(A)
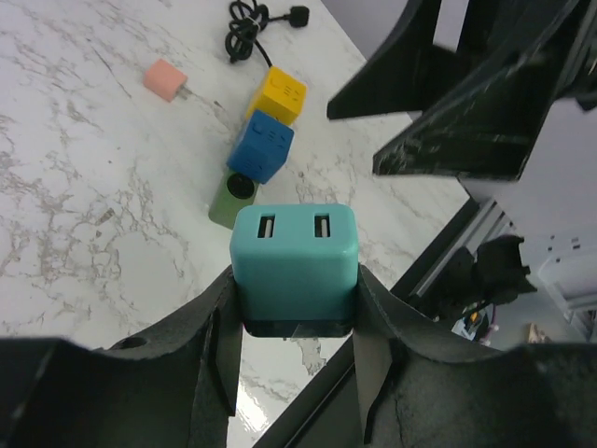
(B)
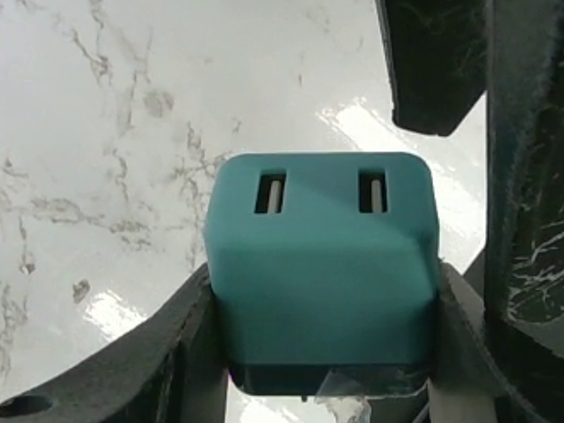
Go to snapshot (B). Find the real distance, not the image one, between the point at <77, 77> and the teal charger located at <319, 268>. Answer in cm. 23.4 centimetres
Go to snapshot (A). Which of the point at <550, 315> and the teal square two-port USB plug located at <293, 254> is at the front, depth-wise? The teal square two-port USB plug located at <293, 254>
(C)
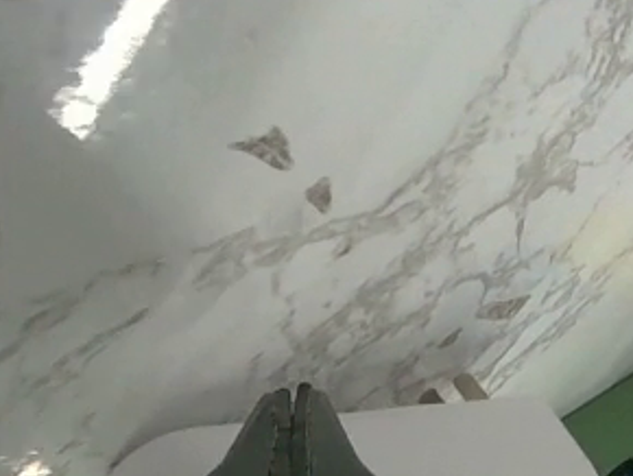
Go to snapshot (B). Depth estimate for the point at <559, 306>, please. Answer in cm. 10.4 centimetres
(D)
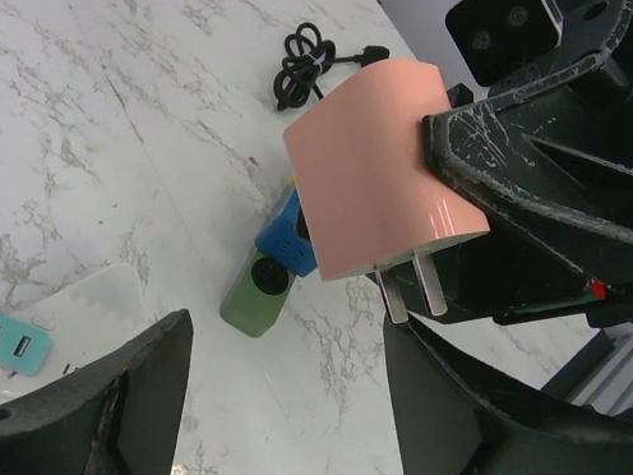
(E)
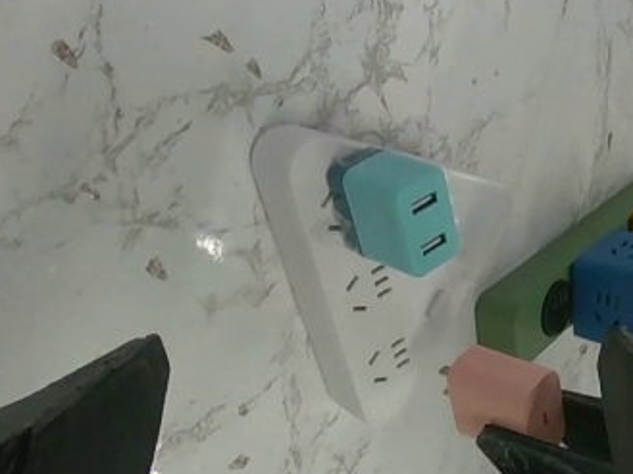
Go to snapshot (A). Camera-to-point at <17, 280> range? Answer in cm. 34.4 centimetres
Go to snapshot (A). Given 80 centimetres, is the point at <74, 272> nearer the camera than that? Yes
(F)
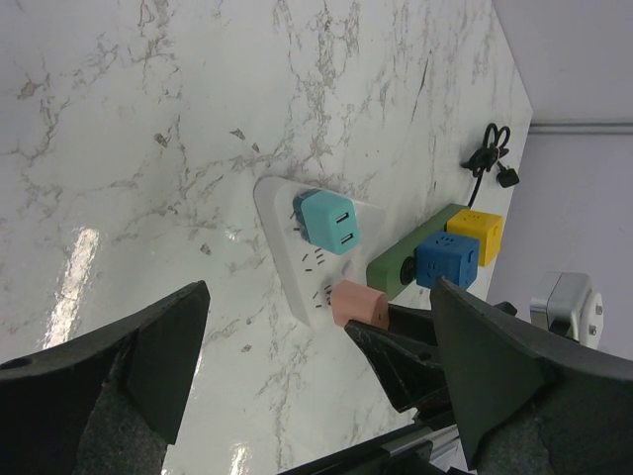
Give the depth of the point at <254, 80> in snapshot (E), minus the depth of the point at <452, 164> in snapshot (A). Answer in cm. 11.3 centimetres
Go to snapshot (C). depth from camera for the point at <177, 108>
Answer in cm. 12.5 centimetres
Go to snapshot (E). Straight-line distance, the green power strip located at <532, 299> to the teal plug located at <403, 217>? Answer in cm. 20.7 centimetres
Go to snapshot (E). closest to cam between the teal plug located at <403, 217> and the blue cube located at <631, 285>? The teal plug
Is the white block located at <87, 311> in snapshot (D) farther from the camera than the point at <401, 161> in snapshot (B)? Yes
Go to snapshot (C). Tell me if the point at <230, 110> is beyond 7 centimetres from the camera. Yes
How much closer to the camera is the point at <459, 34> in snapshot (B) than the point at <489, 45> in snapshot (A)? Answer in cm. 8.6 centimetres
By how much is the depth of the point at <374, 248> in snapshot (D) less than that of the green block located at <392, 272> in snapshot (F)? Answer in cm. 35.2 centimetres
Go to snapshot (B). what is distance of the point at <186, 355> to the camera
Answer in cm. 9.7 centimetres
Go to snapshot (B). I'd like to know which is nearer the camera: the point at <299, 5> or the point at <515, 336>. The point at <515, 336>
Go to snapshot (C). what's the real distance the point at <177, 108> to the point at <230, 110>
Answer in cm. 1.0 centimetres
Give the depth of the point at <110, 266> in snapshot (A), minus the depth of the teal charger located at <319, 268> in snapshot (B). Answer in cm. 27.7 centimetres
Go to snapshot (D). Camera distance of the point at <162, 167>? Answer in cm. 48.9 centimetres
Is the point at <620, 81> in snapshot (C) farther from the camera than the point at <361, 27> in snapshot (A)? No
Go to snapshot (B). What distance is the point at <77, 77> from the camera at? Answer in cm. 31.2 centimetres
